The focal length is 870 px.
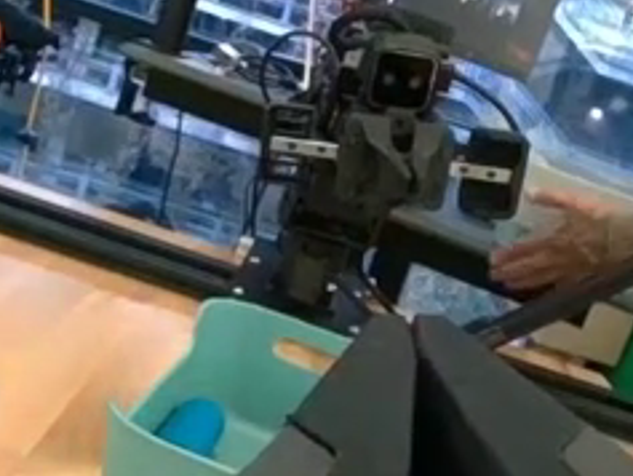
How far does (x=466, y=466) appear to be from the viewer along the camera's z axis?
0.075 meters

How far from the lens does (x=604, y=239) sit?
2.604 ft

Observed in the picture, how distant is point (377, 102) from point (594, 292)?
29.6 cm

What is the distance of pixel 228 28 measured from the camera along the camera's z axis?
3363 mm

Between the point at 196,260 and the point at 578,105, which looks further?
the point at 578,105

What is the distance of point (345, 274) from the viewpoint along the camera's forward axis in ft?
2.557

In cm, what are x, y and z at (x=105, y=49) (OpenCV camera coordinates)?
(-86.3, -77.2, 352.0)

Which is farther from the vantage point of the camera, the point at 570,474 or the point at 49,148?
the point at 49,148

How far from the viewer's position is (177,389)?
0.523m

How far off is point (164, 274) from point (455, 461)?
2.376ft

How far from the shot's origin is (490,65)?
1.328 metres

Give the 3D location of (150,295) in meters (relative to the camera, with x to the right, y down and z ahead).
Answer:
(-0.144, 0.050, 0.759)

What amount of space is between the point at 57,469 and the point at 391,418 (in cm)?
43.8

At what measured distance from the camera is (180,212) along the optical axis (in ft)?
11.324

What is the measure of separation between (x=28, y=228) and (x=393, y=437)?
758 millimetres

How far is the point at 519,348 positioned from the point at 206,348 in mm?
436

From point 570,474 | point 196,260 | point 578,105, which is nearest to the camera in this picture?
point 570,474

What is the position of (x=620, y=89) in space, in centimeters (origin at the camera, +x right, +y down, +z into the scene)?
(124.8, -60.9, 349.9)

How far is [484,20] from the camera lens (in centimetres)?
124.9

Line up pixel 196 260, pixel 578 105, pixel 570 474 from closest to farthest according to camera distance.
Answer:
pixel 570 474 → pixel 196 260 → pixel 578 105

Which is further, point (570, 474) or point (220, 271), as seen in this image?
point (220, 271)

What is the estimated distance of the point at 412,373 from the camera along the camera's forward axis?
0.288 feet

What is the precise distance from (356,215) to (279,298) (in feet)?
0.513
